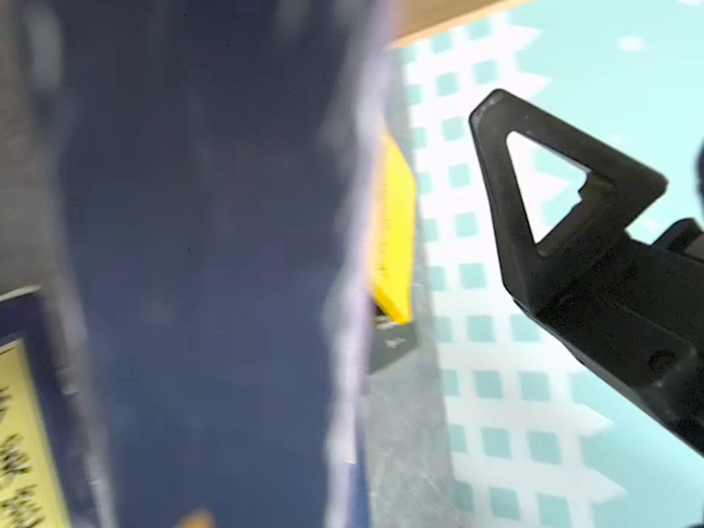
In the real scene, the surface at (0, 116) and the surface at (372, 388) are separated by 37.3 centimetres, point to point.
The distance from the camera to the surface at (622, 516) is 62.5 centimetres.
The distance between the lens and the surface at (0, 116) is 18.6 centimetres.
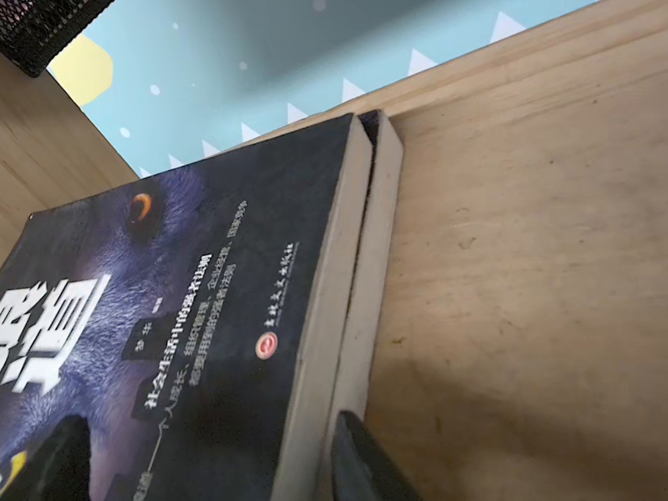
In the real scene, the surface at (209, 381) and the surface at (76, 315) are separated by 8.3 centimetres, point to point.
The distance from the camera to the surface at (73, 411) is 13.1 centimetres.
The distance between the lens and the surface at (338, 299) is 12.2 centimetres.
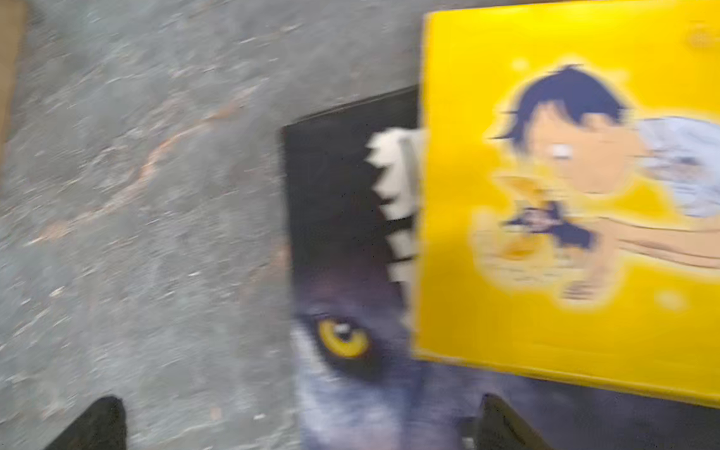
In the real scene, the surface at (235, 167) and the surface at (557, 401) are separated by 18.9 centimetres, point to point.
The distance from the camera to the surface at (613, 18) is 19.1 centimetres.
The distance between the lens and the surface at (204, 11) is 28.6 centimetres.
